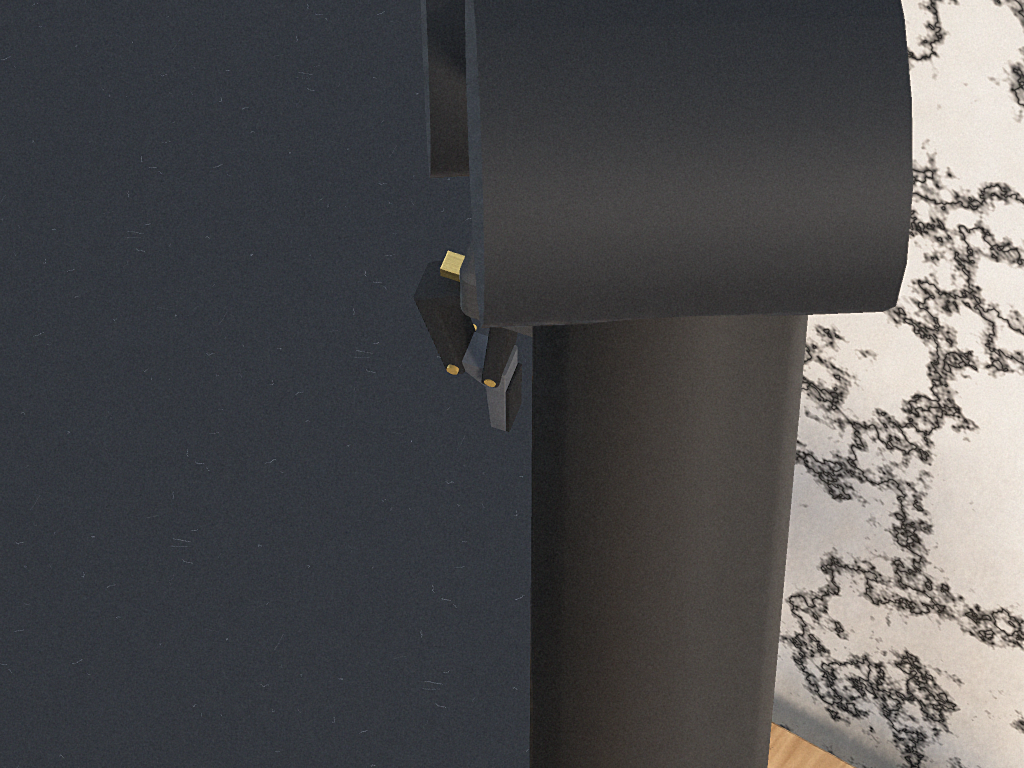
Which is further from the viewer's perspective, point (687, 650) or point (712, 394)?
point (687, 650)

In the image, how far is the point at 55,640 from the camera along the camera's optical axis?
2.397m

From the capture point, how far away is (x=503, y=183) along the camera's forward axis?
66.4cm

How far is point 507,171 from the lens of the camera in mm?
664

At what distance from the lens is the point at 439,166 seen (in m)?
0.956

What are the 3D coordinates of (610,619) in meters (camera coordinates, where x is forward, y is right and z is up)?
(0.774, 0.024, -0.058)

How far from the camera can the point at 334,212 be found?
2701 millimetres

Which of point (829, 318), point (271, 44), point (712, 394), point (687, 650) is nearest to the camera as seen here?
point (712, 394)

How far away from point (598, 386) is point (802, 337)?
5.2cm

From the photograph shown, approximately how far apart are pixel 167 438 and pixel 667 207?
74.45 inches

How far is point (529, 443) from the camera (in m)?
2.530

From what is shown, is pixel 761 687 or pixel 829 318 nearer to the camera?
pixel 761 687

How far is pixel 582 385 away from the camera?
72.6 cm

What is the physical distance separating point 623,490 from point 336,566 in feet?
5.629

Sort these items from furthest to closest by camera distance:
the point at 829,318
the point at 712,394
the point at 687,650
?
the point at 829,318 > the point at 687,650 > the point at 712,394

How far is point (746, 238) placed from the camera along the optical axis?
2.210 ft

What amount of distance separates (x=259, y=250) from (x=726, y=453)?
1958 mm

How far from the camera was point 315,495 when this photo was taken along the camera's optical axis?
8.179 feet

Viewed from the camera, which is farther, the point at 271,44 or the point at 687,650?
the point at 271,44

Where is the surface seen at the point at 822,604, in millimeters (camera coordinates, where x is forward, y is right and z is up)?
(1310, 129, -92)

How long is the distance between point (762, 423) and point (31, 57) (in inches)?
85.46

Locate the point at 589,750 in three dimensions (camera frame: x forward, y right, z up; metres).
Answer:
(0.814, 0.020, -0.095)

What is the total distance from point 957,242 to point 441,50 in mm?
267
